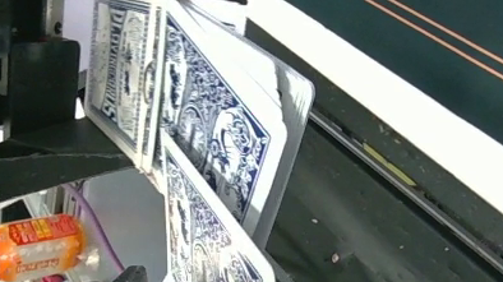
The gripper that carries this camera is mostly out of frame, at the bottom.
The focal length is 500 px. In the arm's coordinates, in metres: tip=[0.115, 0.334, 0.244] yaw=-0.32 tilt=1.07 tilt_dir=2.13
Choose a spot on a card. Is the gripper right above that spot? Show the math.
Card: at (224, 277)
Where the gripper would land: (214, 271)
Offset right in the picture ≈ 0.005 m
Offset up in the picture ≈ 0.001 m
Picture right, in the arm's axes = (cos(yaw), sin(yaw)) = (cos(-0.32), sin(-0.32)) = (0.949, -0.315)
Picture up, in the arm's axes = (-sin(yaw), cos(yaw)) = (0.315, 0.949)
Move = offset right × picture right + offset up × picture up = 0.005 × (0.949, -0.315) + 0.001 × (0.315, 0.949) = (0.005, -0.001) m
Target = tip + move = (0.115, 0.334) + (0.005, -0.001) = (0.120, 0.333) m
Length of the move = √(0.005² + (-0.001)²) = 0.005 m
Lined up (within 0.02 m)? 0.005 < 0.02, so yes
